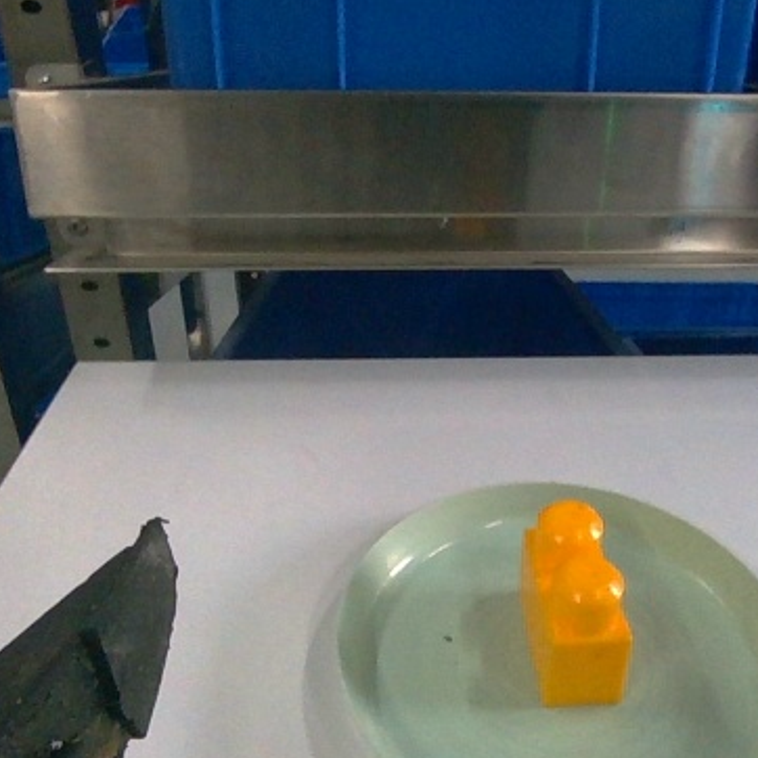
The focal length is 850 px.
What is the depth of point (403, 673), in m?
0.331
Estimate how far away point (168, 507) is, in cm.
42.7
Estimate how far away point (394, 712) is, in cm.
31.5
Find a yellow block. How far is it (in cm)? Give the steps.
Position in the image: (574, 604)
Edges: (562, 501), (588, 705)
Apparent size = √((588 − 562)² + (705 − 501)²) = 206 px
Real size ≈ 7.7 cm
Depth = focal length × real size / apparent size = 850 × 7.7 / 206 = 31.8 cm
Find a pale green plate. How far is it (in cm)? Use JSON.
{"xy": [421, 694], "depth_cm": 32.3}
